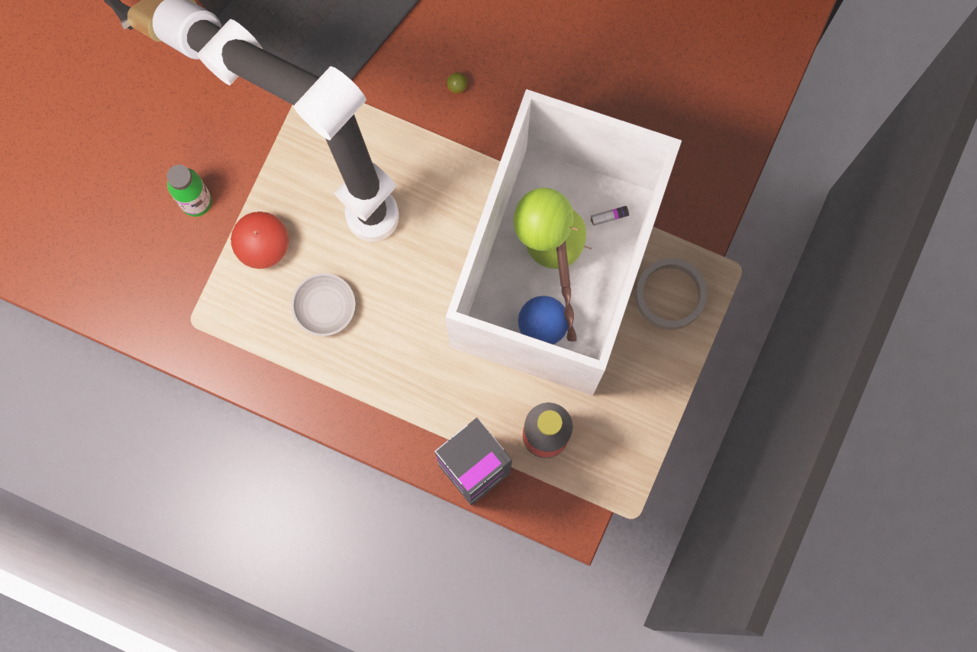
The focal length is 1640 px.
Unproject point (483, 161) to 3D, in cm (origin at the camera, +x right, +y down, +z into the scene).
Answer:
(-0.7, -22.3, 222.0)

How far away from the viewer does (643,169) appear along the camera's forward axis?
2.132 metres

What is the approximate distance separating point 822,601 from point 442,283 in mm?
1186

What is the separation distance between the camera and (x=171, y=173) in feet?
6.849

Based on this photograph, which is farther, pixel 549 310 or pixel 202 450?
pixel 202 450

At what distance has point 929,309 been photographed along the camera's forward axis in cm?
308.8

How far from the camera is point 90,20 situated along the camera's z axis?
225.7cm

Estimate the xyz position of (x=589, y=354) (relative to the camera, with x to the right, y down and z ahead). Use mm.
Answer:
(134, 38, 2170)

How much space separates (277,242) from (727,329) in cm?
119.4

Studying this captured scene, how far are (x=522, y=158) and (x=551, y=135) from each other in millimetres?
88

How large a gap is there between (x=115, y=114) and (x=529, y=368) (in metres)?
0.667

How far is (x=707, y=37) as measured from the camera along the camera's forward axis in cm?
225.5

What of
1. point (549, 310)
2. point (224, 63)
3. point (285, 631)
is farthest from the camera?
point (285, 631)

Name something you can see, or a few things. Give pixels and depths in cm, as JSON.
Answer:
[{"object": "box", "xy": [474, 461], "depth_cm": 195.1}, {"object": "ball", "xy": [543, 319], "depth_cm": 211.1}]

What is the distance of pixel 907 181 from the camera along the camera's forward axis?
2.106 meters

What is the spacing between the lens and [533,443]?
2.053m

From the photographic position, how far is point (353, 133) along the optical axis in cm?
182.6
